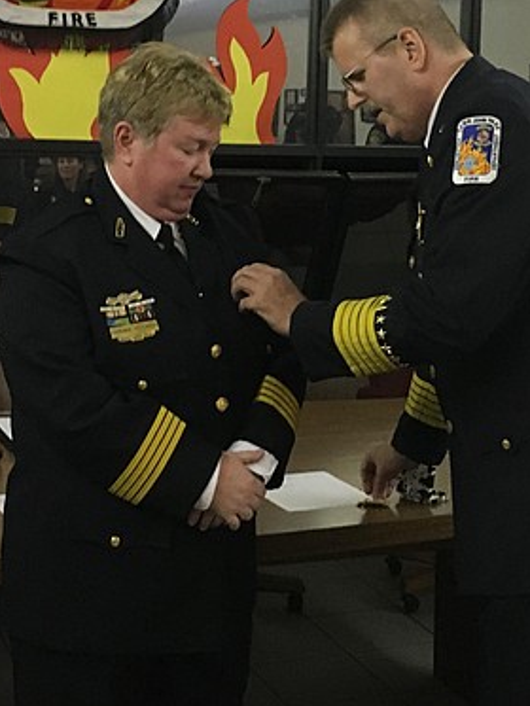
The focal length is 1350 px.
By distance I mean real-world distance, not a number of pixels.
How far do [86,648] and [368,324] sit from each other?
67 centimetres

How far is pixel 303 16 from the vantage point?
5.49 meters

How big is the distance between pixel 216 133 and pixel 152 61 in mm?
158

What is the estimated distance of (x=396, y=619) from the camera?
14.7ft

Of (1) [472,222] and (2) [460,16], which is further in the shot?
(2) [460,16]

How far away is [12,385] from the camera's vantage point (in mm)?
2135

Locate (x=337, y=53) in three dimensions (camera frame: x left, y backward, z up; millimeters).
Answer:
(-121, -2203, 496)

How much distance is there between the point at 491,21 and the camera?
19.2 feet

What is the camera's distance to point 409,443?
264 cm

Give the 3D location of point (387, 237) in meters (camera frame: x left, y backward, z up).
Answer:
(-0.52, -5.74, 0.49)

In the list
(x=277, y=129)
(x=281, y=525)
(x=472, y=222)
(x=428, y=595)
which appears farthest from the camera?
(x=277, y=129)

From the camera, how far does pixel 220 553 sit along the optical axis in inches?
89.5

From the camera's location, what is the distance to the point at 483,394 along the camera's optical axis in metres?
2.14

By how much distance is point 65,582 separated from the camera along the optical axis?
216 centimetres

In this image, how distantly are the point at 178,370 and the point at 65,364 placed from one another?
190mm

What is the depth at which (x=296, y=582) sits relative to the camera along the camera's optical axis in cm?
444

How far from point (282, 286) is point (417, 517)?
31.9 inches

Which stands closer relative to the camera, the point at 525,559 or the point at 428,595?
the point at 525,559

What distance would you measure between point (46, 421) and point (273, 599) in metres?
2.72

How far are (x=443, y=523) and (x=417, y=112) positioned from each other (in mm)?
1010

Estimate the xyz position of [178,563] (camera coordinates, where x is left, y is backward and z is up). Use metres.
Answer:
(0.14, -2.20, -0.33)

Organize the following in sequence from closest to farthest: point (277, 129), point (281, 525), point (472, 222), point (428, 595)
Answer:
point (472, 222) → point (281, 525) → point (428, 595) → point (277, 129)

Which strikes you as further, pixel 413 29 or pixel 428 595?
pixel 428 595
